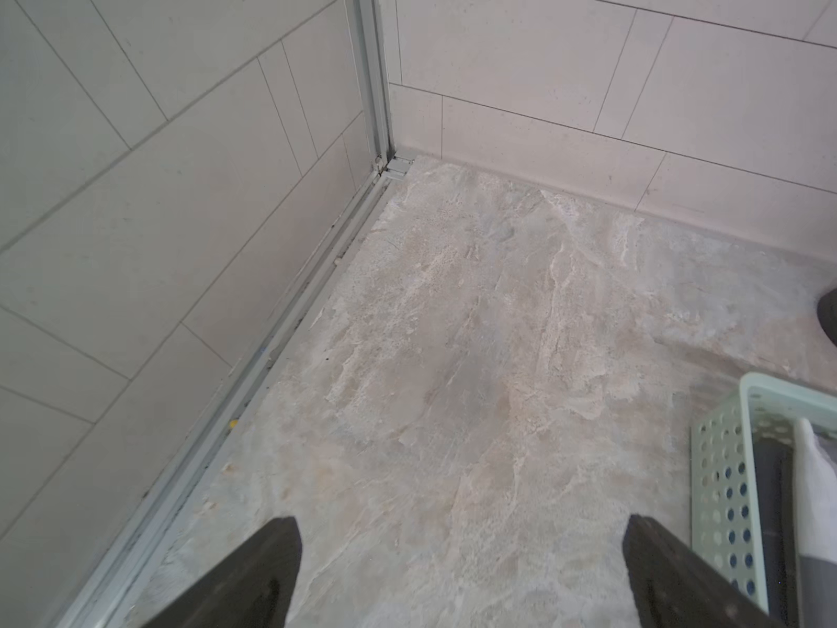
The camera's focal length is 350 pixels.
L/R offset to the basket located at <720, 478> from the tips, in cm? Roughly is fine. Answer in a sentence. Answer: Measured sideways from the fingers, the position of the basket located at <720, 478> is 20 centimeters to the right.
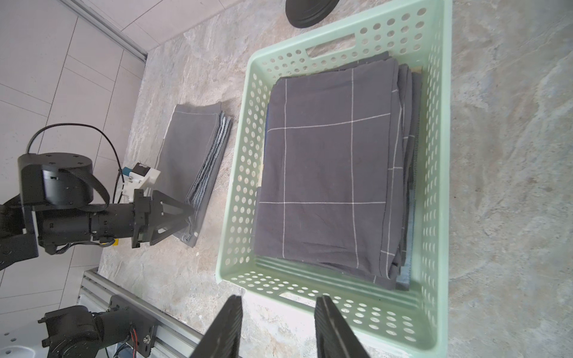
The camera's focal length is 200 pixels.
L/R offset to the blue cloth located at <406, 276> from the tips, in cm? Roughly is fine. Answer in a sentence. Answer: Measured sideways from the fingers, the position of the blue cloth located at <406, 276> is 15 centimeters to the right.
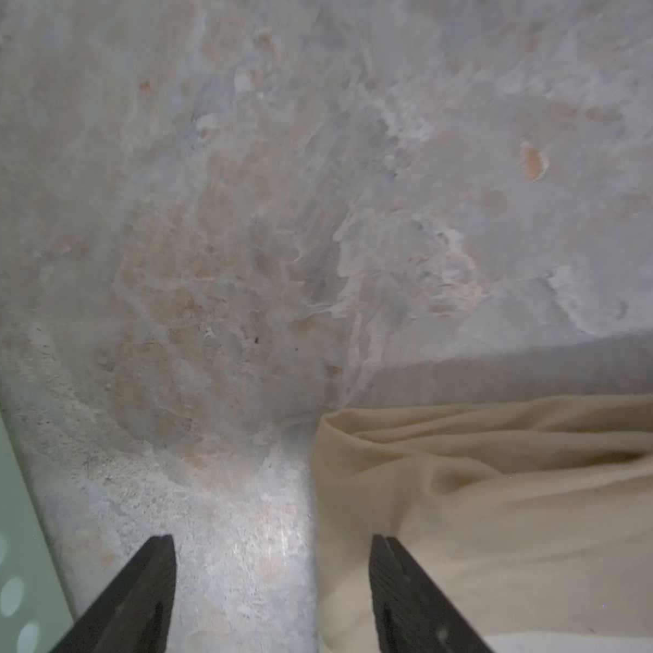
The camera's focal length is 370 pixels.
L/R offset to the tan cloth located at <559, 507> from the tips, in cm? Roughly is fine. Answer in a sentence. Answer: Measured sideways from the fingers, the position of the tan cloth located at <559, 507> is 8 centimeters to the right.
